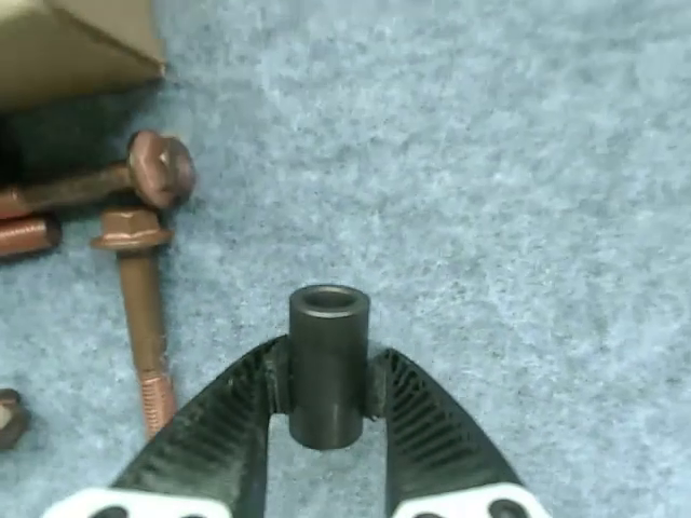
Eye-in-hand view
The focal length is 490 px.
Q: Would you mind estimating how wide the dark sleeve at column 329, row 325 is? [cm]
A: It's about 1.8 cm across.
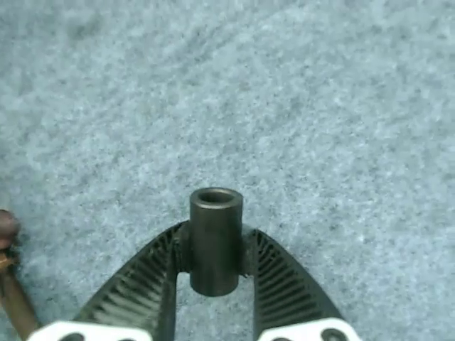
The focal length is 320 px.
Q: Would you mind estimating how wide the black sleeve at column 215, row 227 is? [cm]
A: It's about 1.9 cm across.
